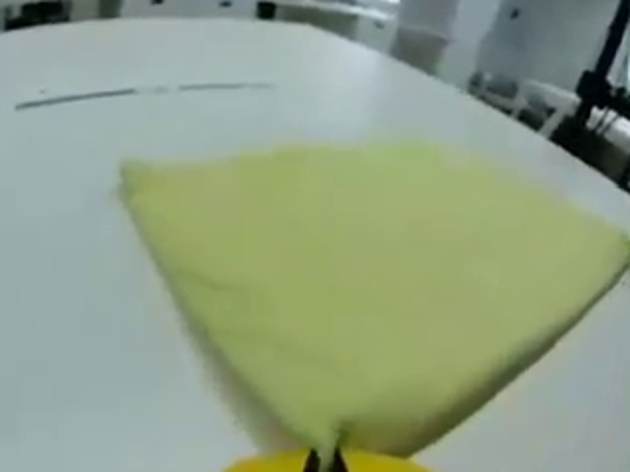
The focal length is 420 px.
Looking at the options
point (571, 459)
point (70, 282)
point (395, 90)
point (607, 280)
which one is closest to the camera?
point (571, 459)

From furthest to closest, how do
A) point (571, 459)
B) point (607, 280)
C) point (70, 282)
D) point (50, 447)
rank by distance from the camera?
point (607, 280) > point (70, 282) > point (571, 459) > point (50, 447)

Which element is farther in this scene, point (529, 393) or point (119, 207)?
point (119, 207)

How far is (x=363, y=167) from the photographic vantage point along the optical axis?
1.023ft

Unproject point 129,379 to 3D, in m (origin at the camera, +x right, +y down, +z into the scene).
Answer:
(-0.066, 0.050, 0.133)

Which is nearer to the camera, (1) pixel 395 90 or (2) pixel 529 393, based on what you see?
(2) pixel 529 393

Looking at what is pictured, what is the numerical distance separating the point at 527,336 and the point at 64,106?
0.406 m

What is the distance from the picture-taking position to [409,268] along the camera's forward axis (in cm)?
21.6

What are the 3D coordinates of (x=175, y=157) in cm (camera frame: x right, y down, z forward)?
(-9.6, -5.5, 27.7)

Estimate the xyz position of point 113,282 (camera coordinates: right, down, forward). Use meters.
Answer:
(-0.089, 0.019, 0.170)

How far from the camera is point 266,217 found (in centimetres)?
22.8

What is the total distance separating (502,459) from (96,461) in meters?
0.145

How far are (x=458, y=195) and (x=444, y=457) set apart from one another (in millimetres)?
223

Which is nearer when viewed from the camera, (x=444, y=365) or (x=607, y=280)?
(x=444, y=365)

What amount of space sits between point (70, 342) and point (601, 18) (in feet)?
16.293

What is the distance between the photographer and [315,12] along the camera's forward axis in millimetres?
2995

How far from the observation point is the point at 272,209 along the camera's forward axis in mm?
235

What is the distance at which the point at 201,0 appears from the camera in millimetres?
2040

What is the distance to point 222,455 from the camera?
0.119 m

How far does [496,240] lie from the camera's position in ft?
0.872

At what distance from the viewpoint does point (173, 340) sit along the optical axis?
0.153 metres

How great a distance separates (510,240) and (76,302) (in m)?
0.265

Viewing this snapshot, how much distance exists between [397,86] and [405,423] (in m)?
0.585
